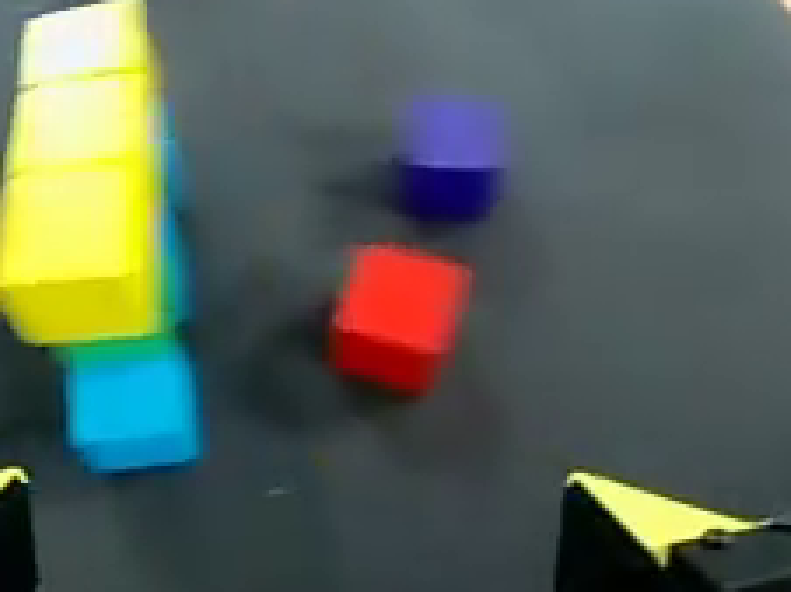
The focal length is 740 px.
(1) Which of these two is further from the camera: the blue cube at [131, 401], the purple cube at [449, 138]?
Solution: Of the blue cube at [131, 401] and the purple cube at [449, 138], the more remote from the camera is the purple cube.
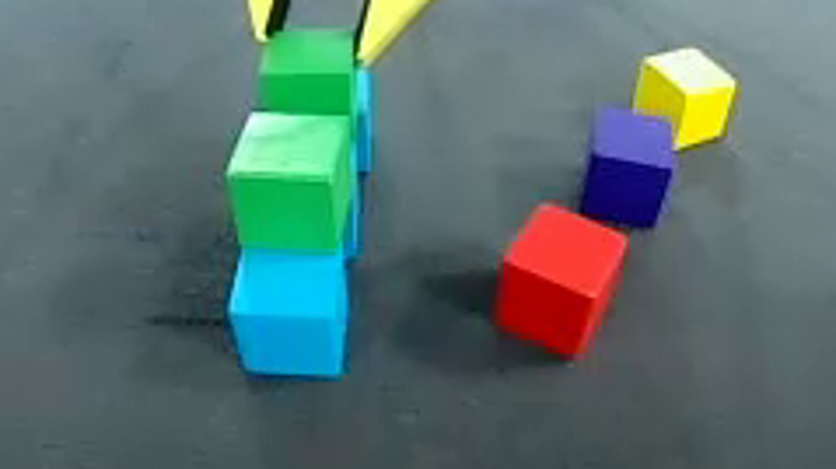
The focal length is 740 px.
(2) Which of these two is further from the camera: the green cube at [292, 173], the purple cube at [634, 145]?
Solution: Of the green cube at [292, 173] and the purple cube at [634, 145], the more remote from the camera is the purple cube.
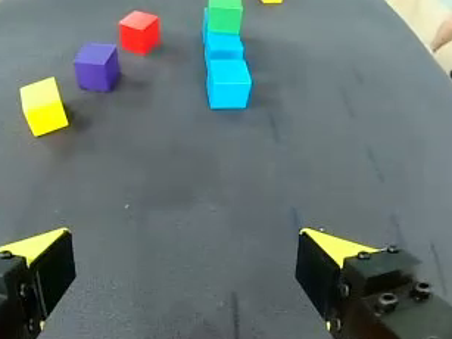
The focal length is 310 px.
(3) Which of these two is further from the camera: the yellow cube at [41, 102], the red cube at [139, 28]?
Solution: Of the yellow cube at [41, 102] and the red cube at [139, 28], the more remote from the camera is the red cube.
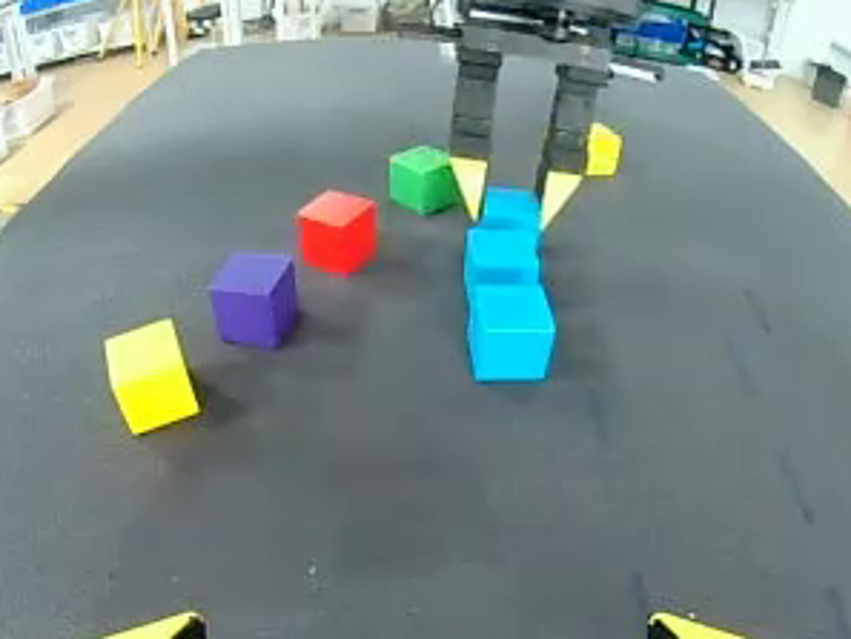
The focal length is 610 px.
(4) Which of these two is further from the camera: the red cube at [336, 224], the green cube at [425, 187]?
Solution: Of the red cube at [336, 224] and the green cube at [425, 187], the more remote from the camera is the green cube.
